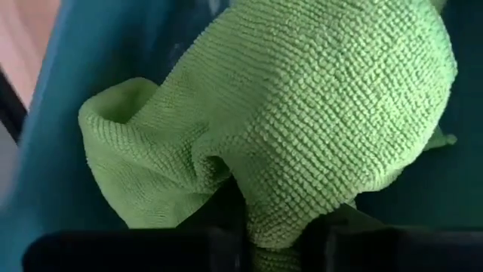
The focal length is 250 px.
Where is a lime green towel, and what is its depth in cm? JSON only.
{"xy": [317, 98], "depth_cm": 7.1}
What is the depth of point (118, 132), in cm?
10.0
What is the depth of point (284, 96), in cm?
7.1
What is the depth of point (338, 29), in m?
0.07
